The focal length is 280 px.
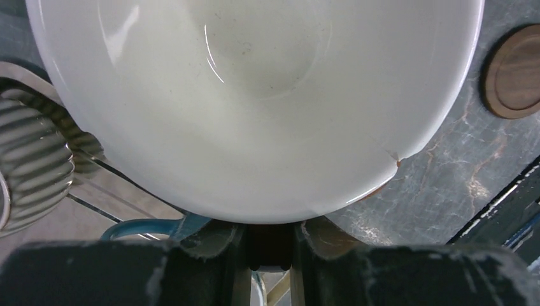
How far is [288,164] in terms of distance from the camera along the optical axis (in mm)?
98

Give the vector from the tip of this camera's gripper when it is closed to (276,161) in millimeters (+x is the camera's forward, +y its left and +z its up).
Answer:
(-50, -3, 16)

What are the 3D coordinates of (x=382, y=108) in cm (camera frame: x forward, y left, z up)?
(9.3, -3.7, 1.5)

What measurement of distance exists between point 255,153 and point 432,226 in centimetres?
30.1

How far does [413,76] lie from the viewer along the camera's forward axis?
0.086 meters

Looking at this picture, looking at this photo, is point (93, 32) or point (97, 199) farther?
point (97, 199)

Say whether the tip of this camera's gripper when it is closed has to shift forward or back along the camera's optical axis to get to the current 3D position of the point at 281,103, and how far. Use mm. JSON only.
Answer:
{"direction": "back", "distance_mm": 26}

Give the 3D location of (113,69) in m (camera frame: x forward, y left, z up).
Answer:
(0.093, 0.055, 0.029)

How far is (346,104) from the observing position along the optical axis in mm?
105

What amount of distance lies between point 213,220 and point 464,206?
33.2 centimetres

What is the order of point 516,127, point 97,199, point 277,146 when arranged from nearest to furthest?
1. point 277,146
2. point 97,199
3. point 516,127

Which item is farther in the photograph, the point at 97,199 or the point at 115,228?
the point at 97,199

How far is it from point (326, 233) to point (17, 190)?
0.638ft

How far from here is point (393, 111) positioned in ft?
0.295

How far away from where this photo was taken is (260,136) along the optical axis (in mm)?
110

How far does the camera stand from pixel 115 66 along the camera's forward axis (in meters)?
0.094

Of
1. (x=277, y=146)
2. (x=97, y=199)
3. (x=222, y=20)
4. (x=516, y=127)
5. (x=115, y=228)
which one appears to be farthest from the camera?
(x=516, y=127)

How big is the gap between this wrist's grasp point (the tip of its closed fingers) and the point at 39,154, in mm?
160

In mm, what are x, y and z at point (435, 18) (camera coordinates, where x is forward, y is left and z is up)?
(80, -48, 40)

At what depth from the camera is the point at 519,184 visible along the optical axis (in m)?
0.317

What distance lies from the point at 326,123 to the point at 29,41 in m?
0.245

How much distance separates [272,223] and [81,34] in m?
0.084

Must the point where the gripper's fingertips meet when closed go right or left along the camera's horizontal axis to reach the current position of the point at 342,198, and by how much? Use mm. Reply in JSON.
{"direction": "right", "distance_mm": 23}

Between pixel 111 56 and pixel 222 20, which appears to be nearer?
pixel 111 56

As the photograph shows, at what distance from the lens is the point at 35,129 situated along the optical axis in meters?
0.186

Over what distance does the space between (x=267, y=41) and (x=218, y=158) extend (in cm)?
6.5

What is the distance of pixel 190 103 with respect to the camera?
111mm
